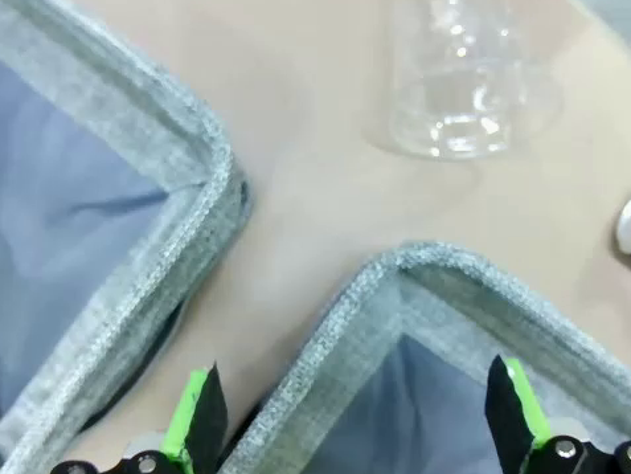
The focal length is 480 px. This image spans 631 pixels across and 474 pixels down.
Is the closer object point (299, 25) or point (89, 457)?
point (89, 457)

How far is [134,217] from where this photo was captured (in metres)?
0.24

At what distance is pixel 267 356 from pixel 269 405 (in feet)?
0.28

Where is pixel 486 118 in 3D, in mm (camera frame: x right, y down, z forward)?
(102, -71, 273)

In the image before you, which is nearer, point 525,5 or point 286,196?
point 286,196

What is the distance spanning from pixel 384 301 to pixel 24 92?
23.8cm

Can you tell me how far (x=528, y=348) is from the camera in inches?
8.20

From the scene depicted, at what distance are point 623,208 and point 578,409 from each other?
13.2cm

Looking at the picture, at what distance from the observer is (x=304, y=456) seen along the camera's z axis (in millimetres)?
230

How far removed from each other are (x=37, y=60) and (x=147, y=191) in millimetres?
114

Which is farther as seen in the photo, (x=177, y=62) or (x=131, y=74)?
(x=177, y=62)

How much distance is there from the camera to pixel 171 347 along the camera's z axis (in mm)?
238

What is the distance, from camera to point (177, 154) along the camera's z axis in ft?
0.79

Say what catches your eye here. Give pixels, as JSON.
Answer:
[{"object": "clear cup", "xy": [463, 66]}]

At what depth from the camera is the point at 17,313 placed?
0.23 meters

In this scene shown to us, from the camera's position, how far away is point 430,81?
274 mm

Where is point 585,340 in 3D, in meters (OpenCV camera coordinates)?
(0.105, 0.040, 0.166)

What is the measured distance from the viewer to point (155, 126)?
0.795 feet
